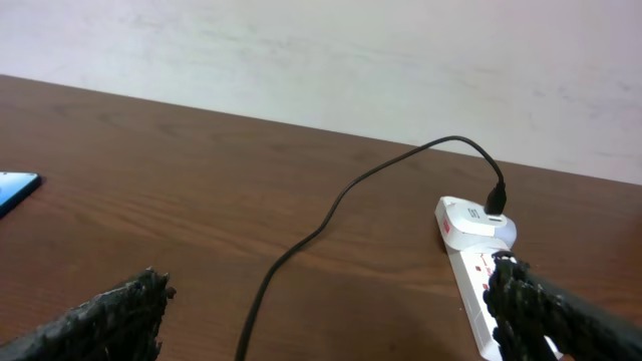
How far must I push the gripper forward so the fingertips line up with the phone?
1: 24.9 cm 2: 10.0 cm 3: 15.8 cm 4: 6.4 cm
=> 1
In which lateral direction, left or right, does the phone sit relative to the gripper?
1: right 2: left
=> 2
